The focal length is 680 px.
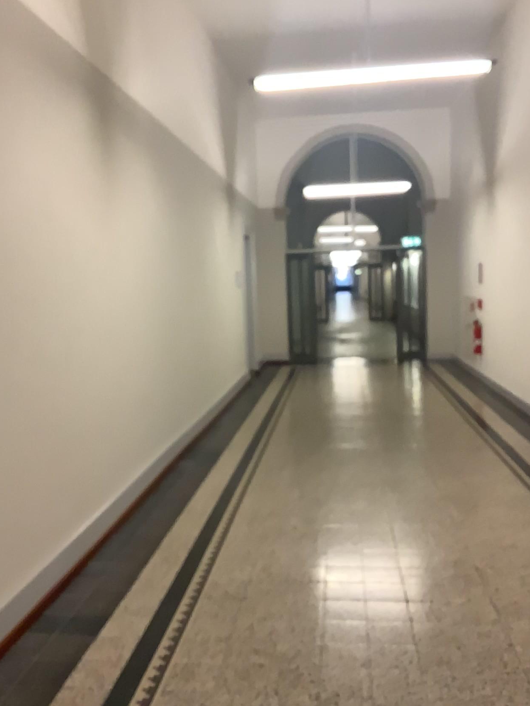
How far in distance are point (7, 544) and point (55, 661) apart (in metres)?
0.55

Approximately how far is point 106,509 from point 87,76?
2.72m

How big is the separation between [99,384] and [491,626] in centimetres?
261

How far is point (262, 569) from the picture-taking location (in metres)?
3.72

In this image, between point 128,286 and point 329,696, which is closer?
point 329,696

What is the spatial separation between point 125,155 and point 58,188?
4.01 ft

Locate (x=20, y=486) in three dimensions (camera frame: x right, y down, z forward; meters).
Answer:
(-1.14, 0.62, 3.21)

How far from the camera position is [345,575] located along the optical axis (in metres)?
3.60

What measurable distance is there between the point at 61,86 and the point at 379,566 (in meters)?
3.18

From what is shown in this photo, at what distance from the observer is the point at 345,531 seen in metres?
4.23

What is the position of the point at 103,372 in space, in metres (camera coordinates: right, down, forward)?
(-1.04, 0.12, 4.39)

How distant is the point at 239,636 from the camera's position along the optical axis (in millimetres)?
3044

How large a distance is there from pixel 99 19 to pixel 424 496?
3.90m

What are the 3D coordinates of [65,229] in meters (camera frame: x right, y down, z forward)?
(-1.12, -0.69, 3.80)

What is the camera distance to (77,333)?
3.95 metres

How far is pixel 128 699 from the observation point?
2.61 m

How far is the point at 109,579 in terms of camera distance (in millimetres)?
3645

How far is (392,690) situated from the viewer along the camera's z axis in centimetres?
262

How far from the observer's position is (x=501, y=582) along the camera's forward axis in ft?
11.4
